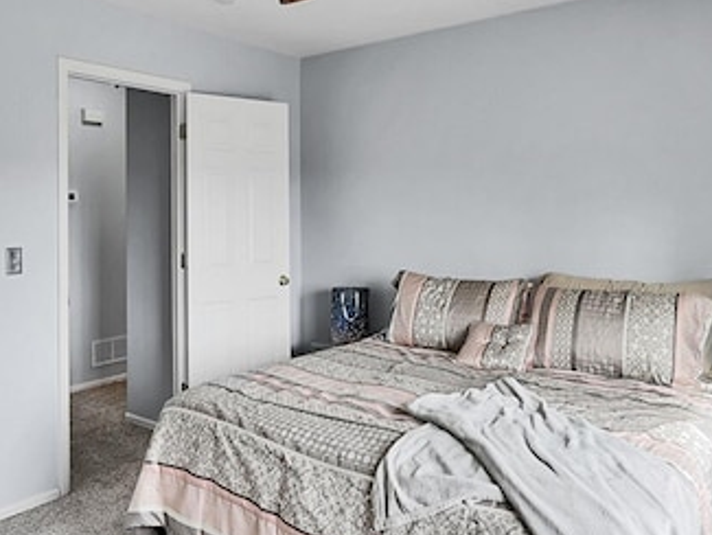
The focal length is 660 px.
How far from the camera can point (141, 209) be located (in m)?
4.44

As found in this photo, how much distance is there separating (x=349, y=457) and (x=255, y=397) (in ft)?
2.08

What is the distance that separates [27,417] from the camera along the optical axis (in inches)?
128

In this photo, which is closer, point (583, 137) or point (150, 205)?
point (583, 137)

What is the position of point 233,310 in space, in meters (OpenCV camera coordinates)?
(-0.77, 0.25, 4.16)

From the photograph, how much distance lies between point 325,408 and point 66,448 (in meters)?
1.67

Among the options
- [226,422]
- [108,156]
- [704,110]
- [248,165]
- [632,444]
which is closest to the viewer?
[632,444]

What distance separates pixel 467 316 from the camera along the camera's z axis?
3435 millimetres

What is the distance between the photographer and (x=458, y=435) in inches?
83.3

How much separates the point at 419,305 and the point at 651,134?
147 centimetres

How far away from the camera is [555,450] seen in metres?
2.01

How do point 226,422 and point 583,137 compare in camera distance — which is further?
point 583,137

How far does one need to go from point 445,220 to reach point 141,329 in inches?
85.0

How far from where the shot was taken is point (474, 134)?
392 centimetres

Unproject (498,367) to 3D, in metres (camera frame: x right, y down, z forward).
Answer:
(0.64, 0.44, 3.08)

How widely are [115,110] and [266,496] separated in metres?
4.18

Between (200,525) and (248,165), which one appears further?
(248,165)

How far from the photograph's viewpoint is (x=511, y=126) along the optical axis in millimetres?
3771

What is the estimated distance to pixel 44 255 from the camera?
3261 millimetres

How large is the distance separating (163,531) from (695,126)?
3.02 metres

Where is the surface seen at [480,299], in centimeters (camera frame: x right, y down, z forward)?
(64, 15, 346)

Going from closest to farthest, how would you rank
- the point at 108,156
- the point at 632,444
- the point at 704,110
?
the point at 632,444
the point at 704,110
the point at 108,156

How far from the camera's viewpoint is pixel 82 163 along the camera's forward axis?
524 cm
